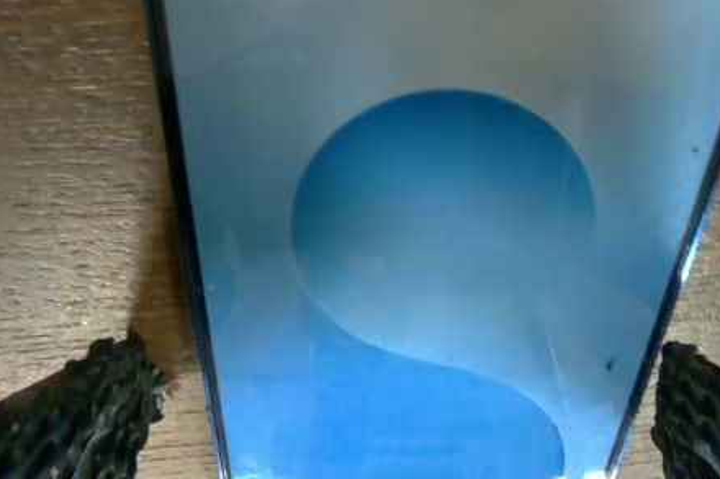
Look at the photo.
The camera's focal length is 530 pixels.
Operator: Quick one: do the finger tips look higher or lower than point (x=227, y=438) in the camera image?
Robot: In the camera image, the finger tips appear higher than point (x=227, y=438).
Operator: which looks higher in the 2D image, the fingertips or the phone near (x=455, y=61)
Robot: In the 2D image, the phone near (x=455, y=61) appears higher than the fingertips.
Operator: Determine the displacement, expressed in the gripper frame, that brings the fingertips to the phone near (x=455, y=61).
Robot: 0.6 centimetres to the right, 5.6 centimetres up and 0.0 centimetres back, relative to the hand.
